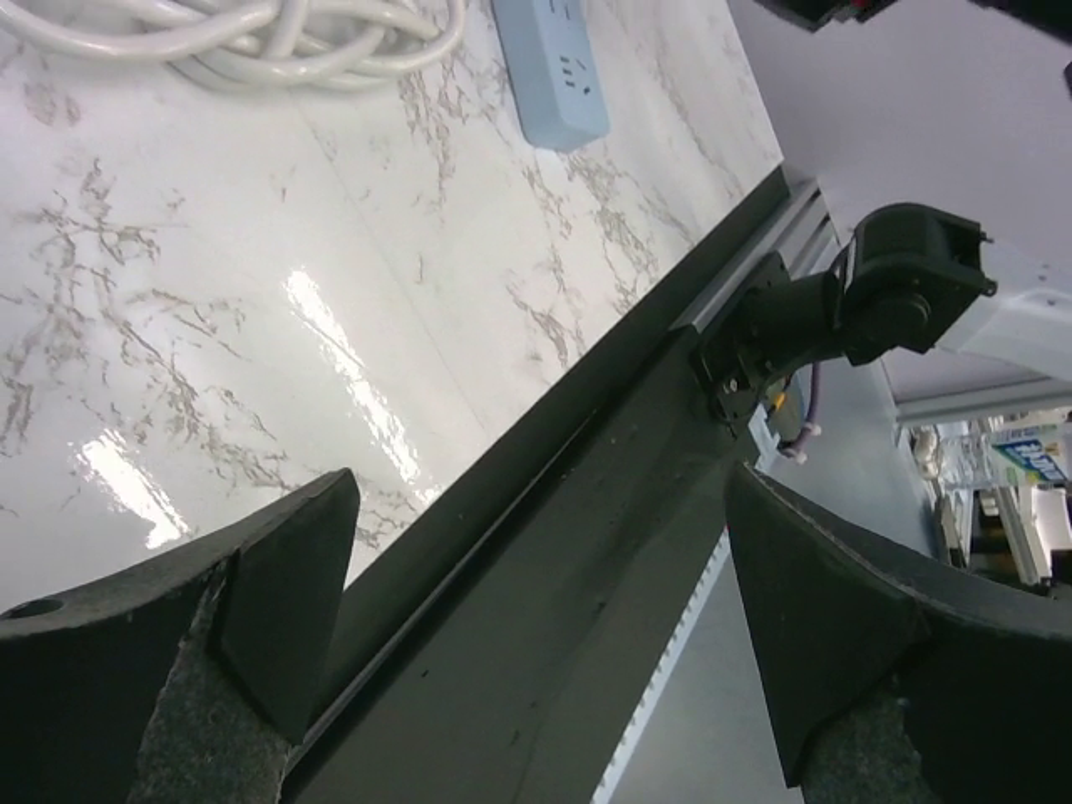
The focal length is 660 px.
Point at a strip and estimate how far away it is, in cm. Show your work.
Position in the image: (553, 67)
Opposite edges: (510, 81), (593, 61)
Size in pixels = sqrt((593 - 510)^2 + (81 - 61)^2) = 85 px
True size ≈ 4.6 cm
Depth = focal length * true size / size in pixels = 660 * 4.6 / 85 = 35.7 cm
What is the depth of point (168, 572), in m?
0.089
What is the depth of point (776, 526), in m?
0.118
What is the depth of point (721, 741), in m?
0.373
